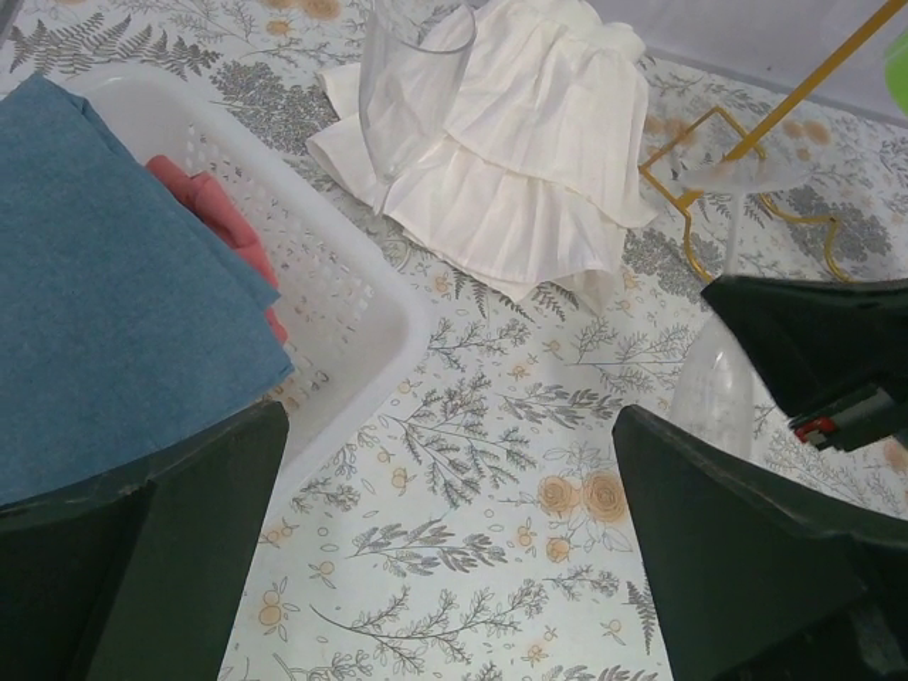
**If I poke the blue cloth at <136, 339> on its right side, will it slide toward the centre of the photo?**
No.

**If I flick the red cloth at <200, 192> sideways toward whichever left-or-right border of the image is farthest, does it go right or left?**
Right.

